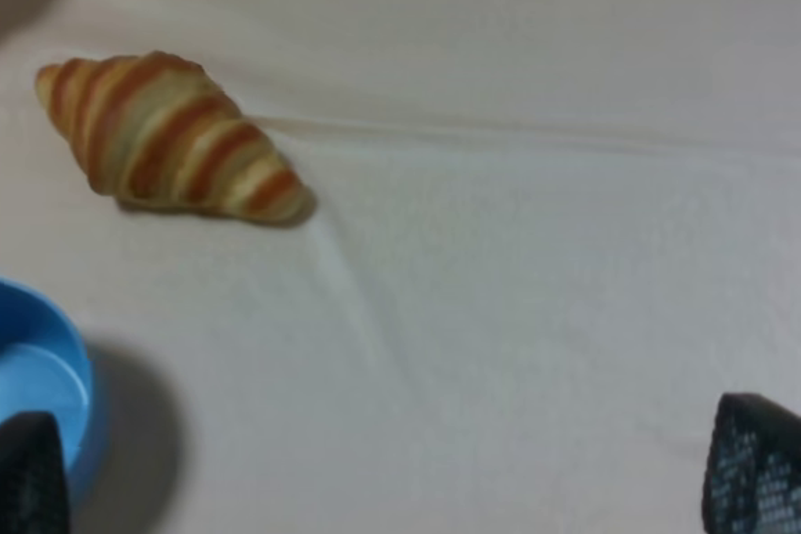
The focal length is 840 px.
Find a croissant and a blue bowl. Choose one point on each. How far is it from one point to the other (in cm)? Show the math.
Croissant: pixel (157, 136), depth ≈ 40.5 cm
Blue bowl: pixel (0, 354), depth ≈ 40.5 cm
Gap in the image plane ≈ 12.8 cm
Depth gap = 40.5 − 40.5 = 0.0 cm
Straight-line distance = √(gap in the image plane² + depth gap²) = √(12.8² + 0.0²) = 12.8 cm
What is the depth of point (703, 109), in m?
0.48
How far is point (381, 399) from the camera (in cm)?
40.6
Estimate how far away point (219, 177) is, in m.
0.41
